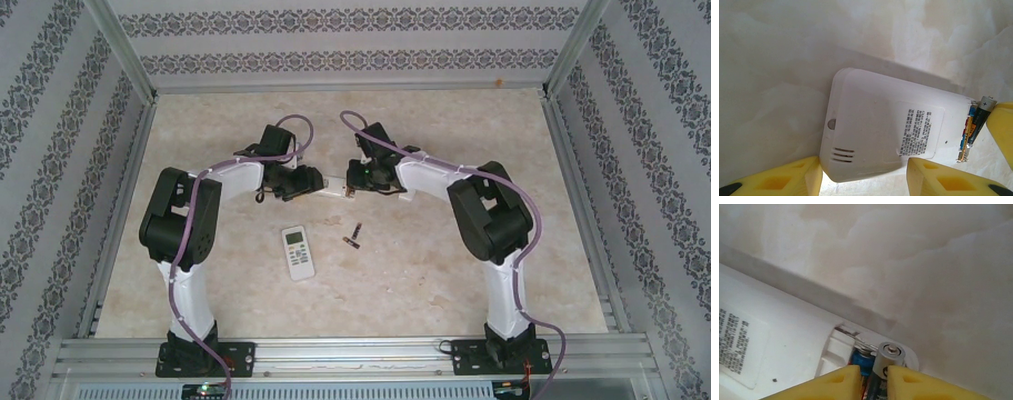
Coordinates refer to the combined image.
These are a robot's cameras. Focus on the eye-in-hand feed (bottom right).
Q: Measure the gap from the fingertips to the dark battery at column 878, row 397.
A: 0.3 in
